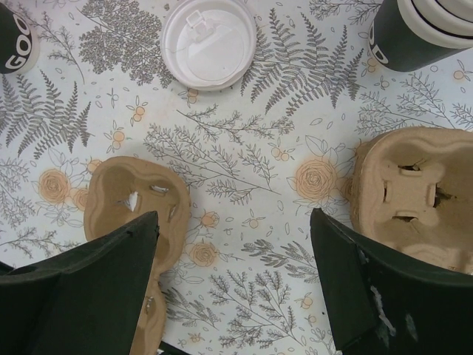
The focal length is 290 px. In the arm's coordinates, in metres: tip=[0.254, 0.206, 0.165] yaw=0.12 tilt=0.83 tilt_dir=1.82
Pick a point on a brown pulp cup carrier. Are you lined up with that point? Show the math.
Brown pulp cup carrier: pixel (127, 184)
Where the gripper would land if lowered vertically: (256, 191)
Error right in the image ~ -0.132 m
Error up in the image ~ 0.008 m
Image right, in the arm's axes = (cos(yaw), sin(yaw)) = (cos(0.12), sin(0.12)) = (0.993, 0.120)
Image up, in the arm's axes = (-sin(yaw), cos(yaw)) = (-0.120, 0.993)
Move = error right * image right + error up * image up = -0.132 * (0.993, 0.120) + 0.008 * (-0.120, 0.993) = (-0.132, -0.008) m
New position = tip + move = (0.254, 0.206) + (-0.132, -0.008) = (0.122, 0.198) m
Distance to move = sqrt((-0.132)**2 + (-0.008)**2) = 0.132 m
Lined up (within 0.02 m)? 0.132 >= 0.02, so no
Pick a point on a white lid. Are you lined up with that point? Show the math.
White lid: pixel (209, 35)
Where the gripper would land if lowered vertically: (256, 191)
Error right in the image ~ -0.045 m
Error up in the image ~ 0.154 m
Image right, in the arm's axes = (cos(yaw), sin(yaw)) = (cos(0.12), sin(0.12)) = (0.993, 0.120)
Image up, in the arm's axes = (-sin(yaw), cos(yaw)) = (-0.120, 0.993)
Move = error right * image right + error up * image up = -0.045 * (0.993, 0.120) + 0.154 * (-0.120, 0.993) = (-0.063, 0.148) m
New position = tip + move = (0.254, 0.206) + (-0.063, 0.148) = (0.191, 0.354) m
Distance to move = sqrt((-0.063)**2 + 0.148**2) = 0.161 m
Lined up (within 0.02 m)? 0.161 >= 0.02, so no
